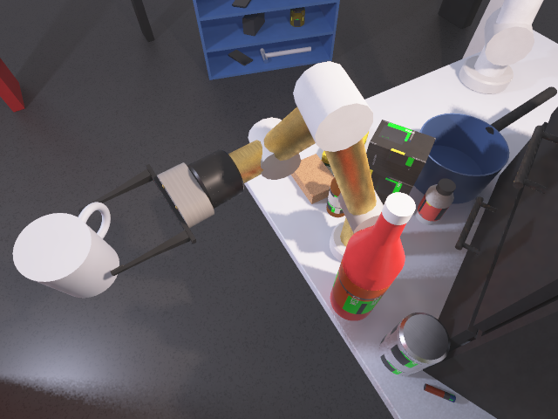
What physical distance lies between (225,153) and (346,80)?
18.6 centimetres

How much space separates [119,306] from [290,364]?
64.0cm

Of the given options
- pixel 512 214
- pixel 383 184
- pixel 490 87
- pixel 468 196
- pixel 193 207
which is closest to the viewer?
pixel 193 207

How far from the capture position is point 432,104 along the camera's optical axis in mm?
880

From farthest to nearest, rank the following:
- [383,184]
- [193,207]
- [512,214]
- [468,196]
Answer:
[468,196] → [383,184] → [512,214] → [193,207]

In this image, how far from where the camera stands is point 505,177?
668 mm

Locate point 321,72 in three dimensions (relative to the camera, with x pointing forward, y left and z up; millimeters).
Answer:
(331, -41, 132)

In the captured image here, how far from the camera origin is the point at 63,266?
0.349 metres

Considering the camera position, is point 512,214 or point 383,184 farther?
point 383,184

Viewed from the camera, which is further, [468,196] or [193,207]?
[468,196]

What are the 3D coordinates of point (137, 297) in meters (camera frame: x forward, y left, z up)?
(1.242, 0.514, -0.318)

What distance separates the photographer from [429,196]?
0.636m

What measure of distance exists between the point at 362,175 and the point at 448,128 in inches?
17.56

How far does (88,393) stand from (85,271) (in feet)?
3.135

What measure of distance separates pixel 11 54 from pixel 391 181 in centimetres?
248.6

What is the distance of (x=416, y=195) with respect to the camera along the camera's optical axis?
2.382 ft

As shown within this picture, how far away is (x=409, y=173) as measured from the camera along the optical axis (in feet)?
1.946

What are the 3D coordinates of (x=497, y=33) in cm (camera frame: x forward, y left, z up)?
(78.4, -50.0, 40.2)

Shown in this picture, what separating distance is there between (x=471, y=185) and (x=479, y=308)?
0.309 m

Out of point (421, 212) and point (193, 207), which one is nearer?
point (193, 207)

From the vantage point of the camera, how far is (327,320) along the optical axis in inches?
46.84

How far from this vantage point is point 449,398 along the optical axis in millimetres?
512

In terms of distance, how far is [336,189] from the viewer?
0.628 meters
